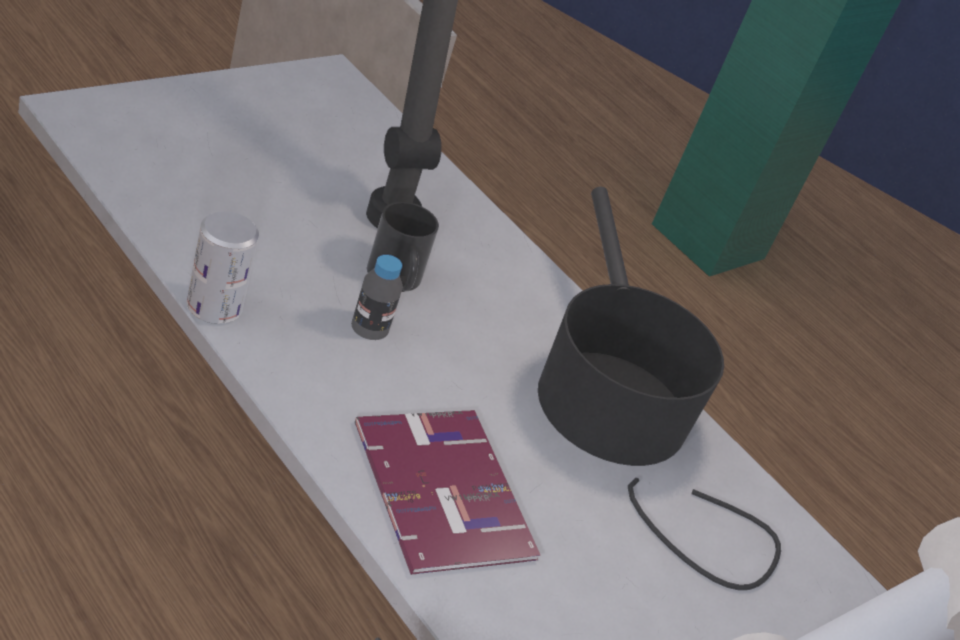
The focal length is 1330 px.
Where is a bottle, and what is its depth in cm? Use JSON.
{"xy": [378, 299], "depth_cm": 157.3}
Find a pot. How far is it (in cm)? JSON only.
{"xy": [633, 356], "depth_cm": 170.9}
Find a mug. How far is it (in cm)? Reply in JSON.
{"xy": [405, 245], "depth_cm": 165.0}
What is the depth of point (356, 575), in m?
2.223
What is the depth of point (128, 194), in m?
1.694
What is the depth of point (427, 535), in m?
1.391
